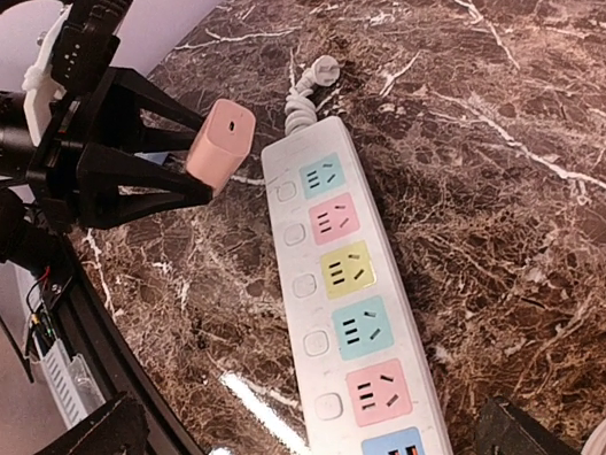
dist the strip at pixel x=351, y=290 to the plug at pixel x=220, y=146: 0.120 m
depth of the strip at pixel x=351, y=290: 0.248 m
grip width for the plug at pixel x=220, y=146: 0.029 m
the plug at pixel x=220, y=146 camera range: 0.207 m
